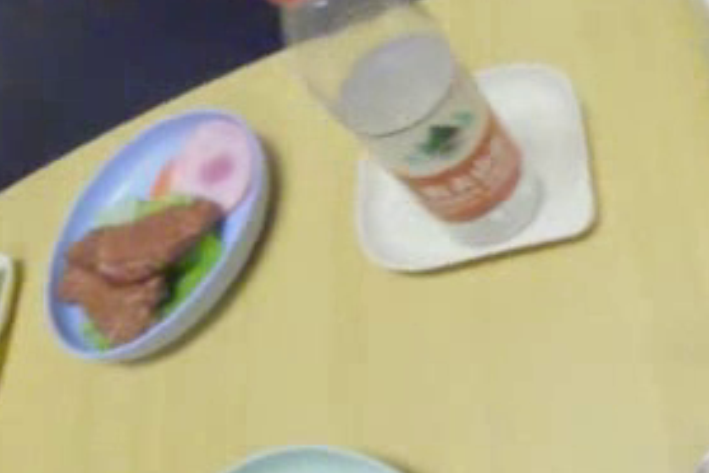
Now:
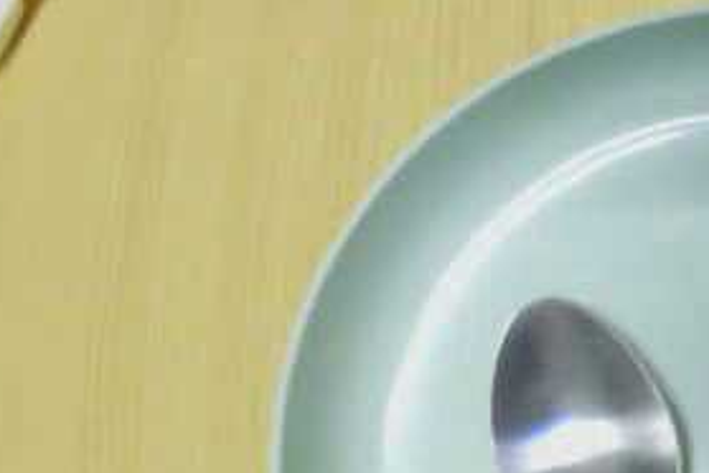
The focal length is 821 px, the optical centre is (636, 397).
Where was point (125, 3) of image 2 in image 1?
[59, 379]
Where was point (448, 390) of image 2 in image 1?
out of view
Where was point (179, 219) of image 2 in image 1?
out of view
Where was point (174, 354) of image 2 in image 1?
out of view
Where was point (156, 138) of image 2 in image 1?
[93, 472]
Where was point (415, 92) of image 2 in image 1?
[199, 463]
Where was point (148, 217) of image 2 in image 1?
out of view
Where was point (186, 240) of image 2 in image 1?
out of view
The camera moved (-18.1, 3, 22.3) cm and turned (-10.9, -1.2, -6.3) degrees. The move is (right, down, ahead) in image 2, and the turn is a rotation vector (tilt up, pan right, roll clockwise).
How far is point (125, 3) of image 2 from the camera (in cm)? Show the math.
Same point in image 1: (59, 379)
Lens distortion: too large to triangulate
Depth by eye ≈ 24.8 cm
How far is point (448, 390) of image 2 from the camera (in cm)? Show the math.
Same point in image 1: out of view, so can't triangulate
Depth by eye ≈ 17.3 cm
